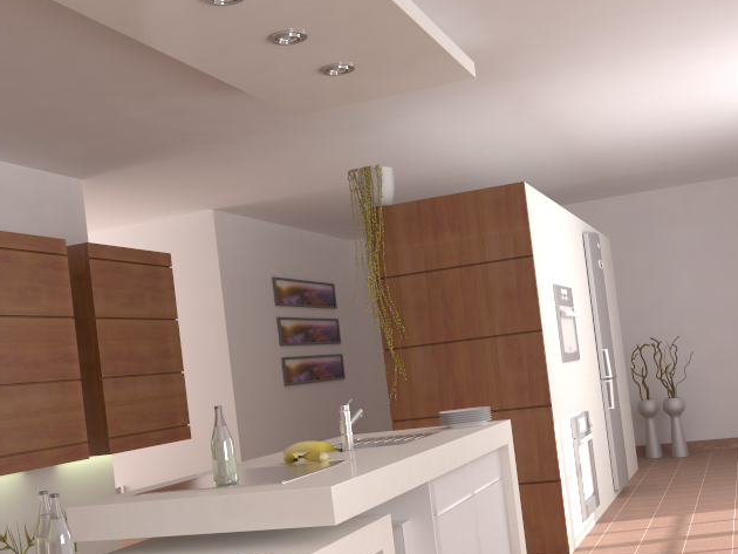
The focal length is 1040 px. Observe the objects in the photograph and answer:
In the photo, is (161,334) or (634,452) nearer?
(161,334)

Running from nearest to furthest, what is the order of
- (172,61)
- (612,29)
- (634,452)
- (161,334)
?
(172,61) → (612,29) → (161,334) → (634,452)

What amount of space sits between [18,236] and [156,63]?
4.53ft

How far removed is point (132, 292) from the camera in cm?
623

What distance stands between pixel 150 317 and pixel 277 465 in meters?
3.01

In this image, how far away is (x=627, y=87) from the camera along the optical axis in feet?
19.3

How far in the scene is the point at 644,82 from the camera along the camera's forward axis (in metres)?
5.82

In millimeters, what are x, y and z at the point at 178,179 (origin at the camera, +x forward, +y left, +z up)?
(6905, 1255, 638)

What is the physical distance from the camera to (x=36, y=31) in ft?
13.0

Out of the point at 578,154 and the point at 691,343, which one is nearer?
the point at 578,154

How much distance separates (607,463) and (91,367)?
140 inches

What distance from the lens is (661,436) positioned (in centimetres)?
979

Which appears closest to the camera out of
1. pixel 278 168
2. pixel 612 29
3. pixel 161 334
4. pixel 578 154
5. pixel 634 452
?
pixel 612 29

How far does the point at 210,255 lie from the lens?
8139 millimetres

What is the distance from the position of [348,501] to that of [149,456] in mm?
5832

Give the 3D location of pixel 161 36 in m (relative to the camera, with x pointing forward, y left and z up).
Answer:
(3.77, 0.74, 0.85)

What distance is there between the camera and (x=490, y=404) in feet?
18.3

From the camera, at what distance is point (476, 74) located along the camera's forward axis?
5.26 m

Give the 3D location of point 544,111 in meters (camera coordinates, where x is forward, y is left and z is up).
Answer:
(6.23, -1.04, 0.97)

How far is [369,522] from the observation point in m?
2.98

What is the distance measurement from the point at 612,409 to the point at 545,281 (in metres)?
1.98

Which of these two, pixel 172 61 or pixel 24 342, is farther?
pixel 24 342

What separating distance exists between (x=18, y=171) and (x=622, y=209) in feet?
19.7
